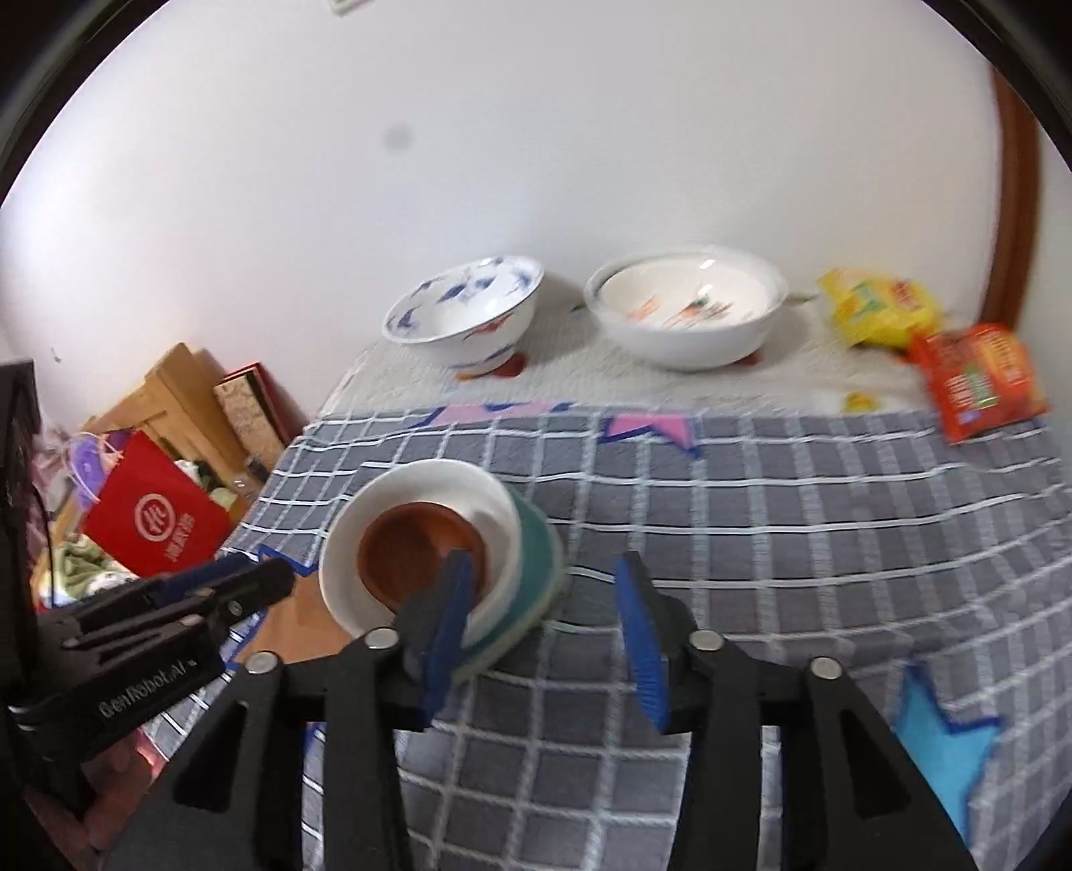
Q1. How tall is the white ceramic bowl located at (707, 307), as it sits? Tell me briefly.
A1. I'd say 6.6 centimetres.

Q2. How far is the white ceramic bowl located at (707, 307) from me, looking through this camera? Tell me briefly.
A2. Maybe 41.4 centimetres.

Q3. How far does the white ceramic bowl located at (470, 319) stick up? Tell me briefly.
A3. It's 7.6 centimetres tall.

